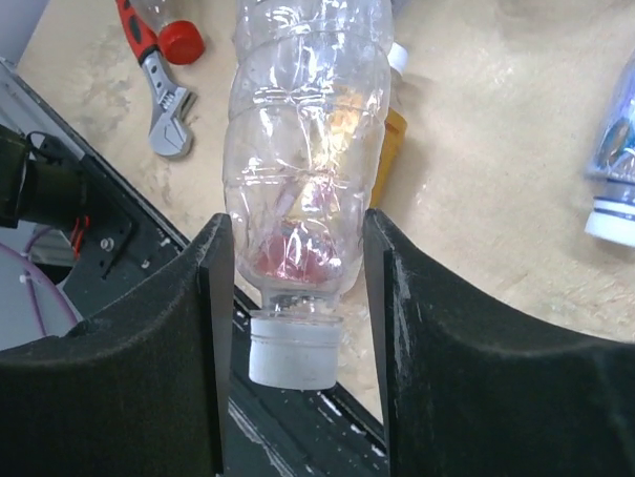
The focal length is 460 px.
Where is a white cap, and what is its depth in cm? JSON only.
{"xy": [623, 224], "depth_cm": 23.9}
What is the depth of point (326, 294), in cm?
14.9
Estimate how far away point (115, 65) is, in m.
0.52
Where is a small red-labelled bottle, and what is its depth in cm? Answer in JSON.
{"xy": [185, 40], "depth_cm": 43.6}
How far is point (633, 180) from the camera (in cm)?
23.6
